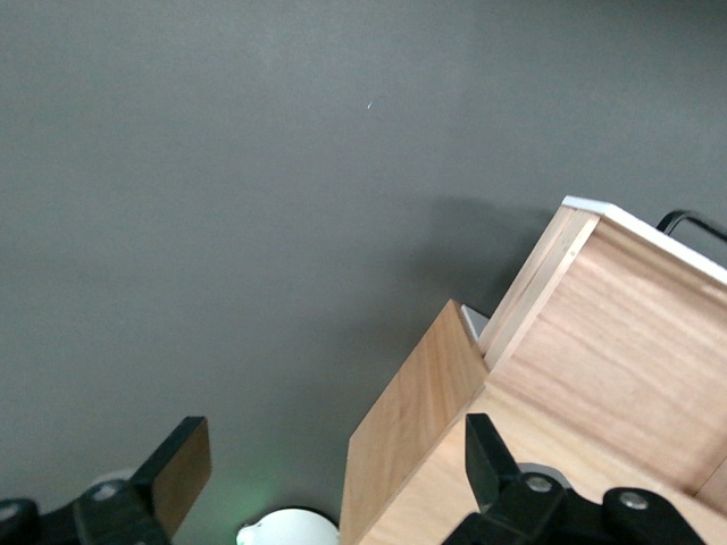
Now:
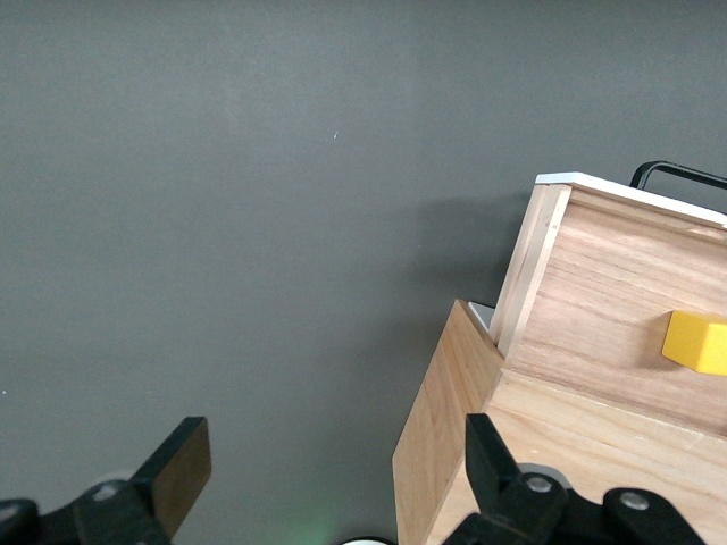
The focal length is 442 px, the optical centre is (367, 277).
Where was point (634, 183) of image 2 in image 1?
[661, 227]
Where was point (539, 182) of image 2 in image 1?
[566, 204]
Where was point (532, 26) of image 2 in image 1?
[596, 41]
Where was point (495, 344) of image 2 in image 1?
[482, 355]
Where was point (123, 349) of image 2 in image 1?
[103, 273]
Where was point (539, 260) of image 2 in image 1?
[548, 283]
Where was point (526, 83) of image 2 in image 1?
[575, 99]
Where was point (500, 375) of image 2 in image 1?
[482, 387]
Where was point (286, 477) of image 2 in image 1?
[241, 435]
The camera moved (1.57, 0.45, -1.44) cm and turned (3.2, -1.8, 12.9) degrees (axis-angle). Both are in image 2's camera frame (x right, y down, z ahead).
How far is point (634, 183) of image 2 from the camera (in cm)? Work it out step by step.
Match in image 1: (661, 227)
Lens distortion: small
Without the rotation = (661, 227) rotated by (-3.2, 1.8, -12.9) degrees = (662, 184)
Parallax in x = 662 - 634 = 28 px
Pixels from centre = 662 - 367 = 295 px
Depth = (focal length * move right - pixels from centre * move ahead) / parallax = (442 * 1.57 - 295 * (-1.44)) / 28 = (693.94 - (-424.8)) / 28 = 1118.74 / 28 = 40.0 cm
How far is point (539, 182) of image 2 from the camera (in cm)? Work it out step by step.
Match in image 1: (566, 204)
Lens distortion: small
Without the rotation = (566, 204) rotated by (-3.2, 1.8, -12.9) degrees = (562, 184)
Parallax in x = 562 - 539 = 23 px
Pixels from centre = 562 - 367 = 195 px
Depth = (focal length * move right - pixels from centre * move ahead) / parallax = (442 * 1.57 - 195 * (-1.44)) / 23 = (693.94 - (-280.8)) / 23 = 974.74 / 23 = 42.4 cm
